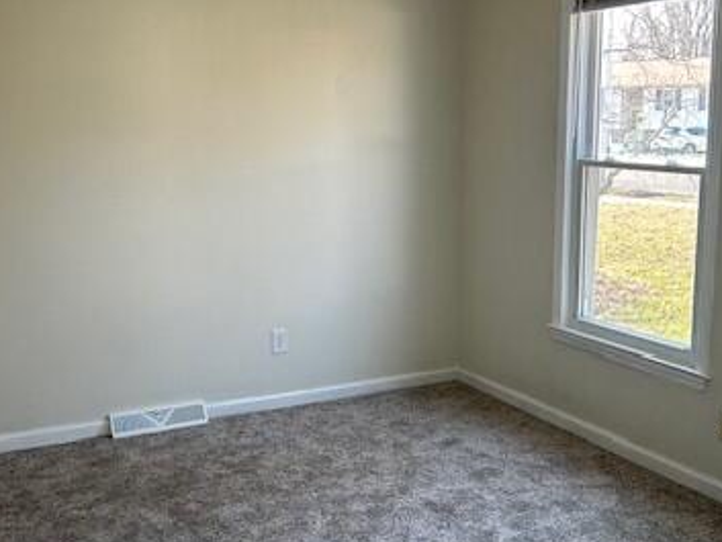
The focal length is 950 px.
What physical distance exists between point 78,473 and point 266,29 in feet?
7.05

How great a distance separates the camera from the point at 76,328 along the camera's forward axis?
13.8 feet

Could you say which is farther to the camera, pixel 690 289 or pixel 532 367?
pixel 532 367

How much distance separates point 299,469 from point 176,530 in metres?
0.69

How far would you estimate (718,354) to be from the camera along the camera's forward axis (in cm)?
353

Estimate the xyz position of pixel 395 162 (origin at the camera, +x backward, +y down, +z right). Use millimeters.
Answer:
(-4805, -548, 174)

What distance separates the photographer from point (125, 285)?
4287 mm

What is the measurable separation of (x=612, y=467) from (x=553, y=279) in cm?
90

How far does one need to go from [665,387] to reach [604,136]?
1.08 metres

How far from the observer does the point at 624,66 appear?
3906 millimetres

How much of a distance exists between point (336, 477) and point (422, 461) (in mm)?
401

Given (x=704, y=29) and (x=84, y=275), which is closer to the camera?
(x=704, y=29)

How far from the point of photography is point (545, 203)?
14.3 feet

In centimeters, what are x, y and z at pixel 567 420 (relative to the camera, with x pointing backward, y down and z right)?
(-433, 68, 94)

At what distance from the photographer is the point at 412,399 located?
4795 millimetres

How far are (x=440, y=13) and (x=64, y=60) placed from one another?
73.9 inches

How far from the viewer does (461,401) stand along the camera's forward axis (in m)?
4.76

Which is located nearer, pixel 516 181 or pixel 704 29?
pixel 704 29

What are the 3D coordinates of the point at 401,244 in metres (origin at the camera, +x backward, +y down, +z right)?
(-4.89, -0.14, 0.21)

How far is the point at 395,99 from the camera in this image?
4.75 meters

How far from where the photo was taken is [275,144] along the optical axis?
14.8 feet
